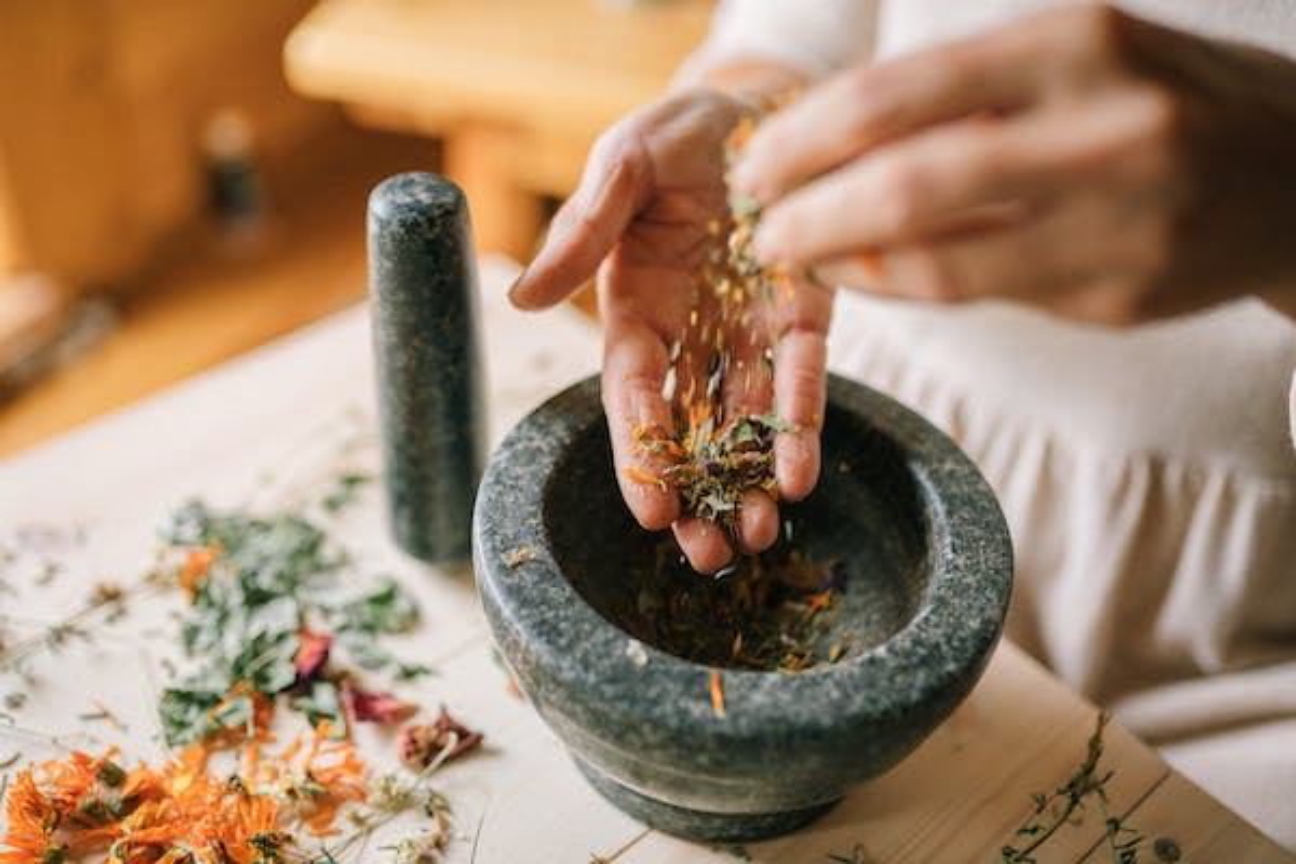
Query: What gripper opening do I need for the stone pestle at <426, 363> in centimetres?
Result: 3.4 cm or so.
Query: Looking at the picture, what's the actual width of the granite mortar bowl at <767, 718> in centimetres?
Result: That'd be about 15.2 cm.
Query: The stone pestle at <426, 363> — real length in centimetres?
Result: 13.2 cm.
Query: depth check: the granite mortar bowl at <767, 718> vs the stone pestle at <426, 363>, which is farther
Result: Looks like the stone pestle.
